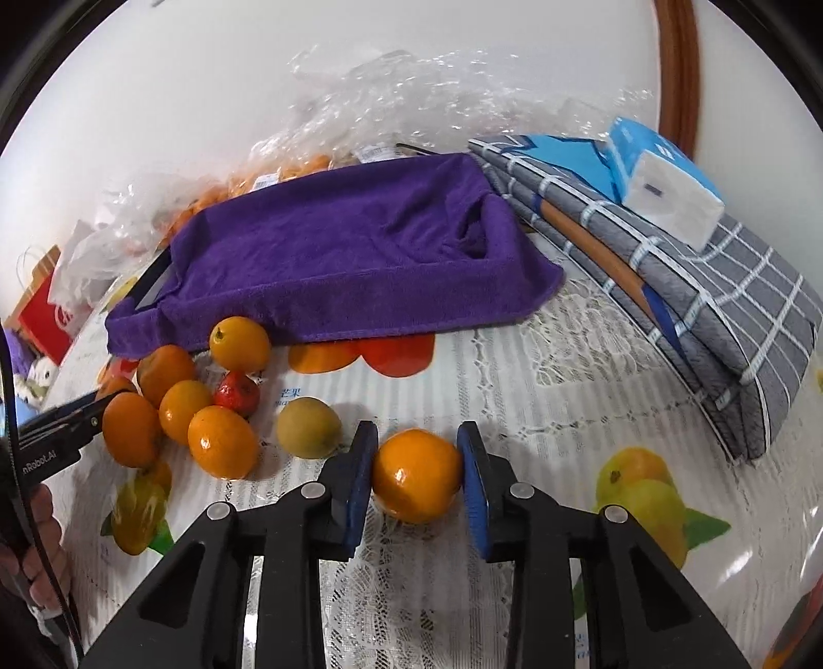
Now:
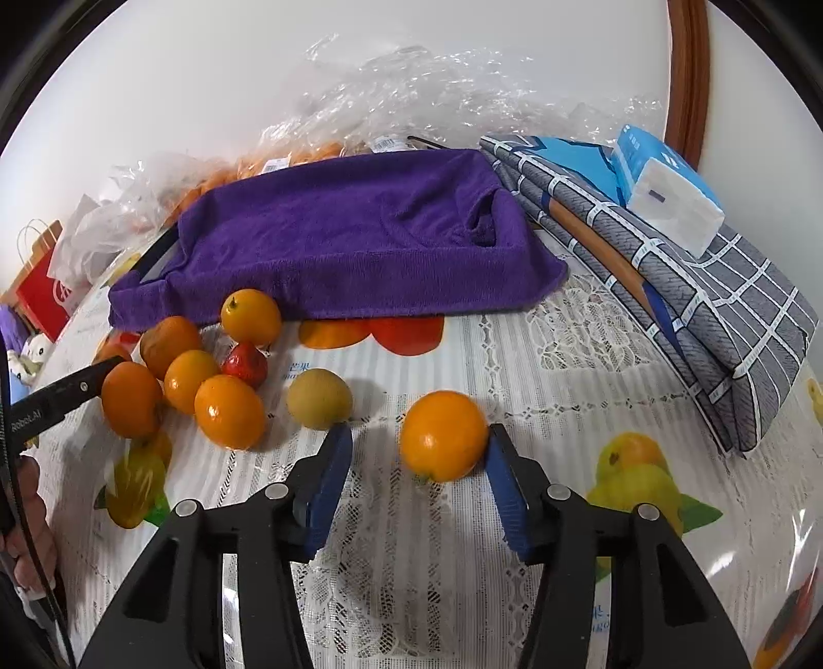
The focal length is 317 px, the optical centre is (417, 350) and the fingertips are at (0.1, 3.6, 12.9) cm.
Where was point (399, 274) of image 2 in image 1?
[386, 292]
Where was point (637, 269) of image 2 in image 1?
[636, 271]
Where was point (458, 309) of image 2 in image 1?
[449, 325]
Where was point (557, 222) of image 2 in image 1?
[551, 224]
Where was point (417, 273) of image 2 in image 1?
[405, 290]
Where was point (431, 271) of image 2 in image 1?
[419, 288]
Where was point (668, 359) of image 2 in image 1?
[671, 364]
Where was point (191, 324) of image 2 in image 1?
[184, 352]
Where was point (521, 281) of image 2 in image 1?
[514, 292]
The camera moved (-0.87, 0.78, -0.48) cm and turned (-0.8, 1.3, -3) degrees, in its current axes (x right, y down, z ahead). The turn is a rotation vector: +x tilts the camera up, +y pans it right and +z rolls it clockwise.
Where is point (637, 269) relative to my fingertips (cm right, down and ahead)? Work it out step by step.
Match in image 1: (636, 271)
Lens distortion: too large to triangulate
Depth: about 14.5 cm
Right of the camera: about 12.6 cm
Down from the camera: about -4.6 cm
Offset = (right, down, depth) - fingertips = (12.6, -4.6, 14.5) - (0.1, 3.6, 12.9) = (12.5, -8.2, 1.6) cm
Would the fingertips close on that exact spot? no
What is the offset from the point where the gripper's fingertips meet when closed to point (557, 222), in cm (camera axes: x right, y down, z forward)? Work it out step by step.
Match in image 1: (551, 224)
Lens distortion: too large to triangulate
Depth: about 20.4 cm
Right of the camera: about 10.3 cm
Down from the camera: about -9.5 cm
Offset = (right, down, depth) - fingertips = (10.3, -9.5, 20.4) - (0.1, 3.6, 12.9) = (10.2, -13.1, 7.5) cm
Would the fingertips close on that exact spot? no
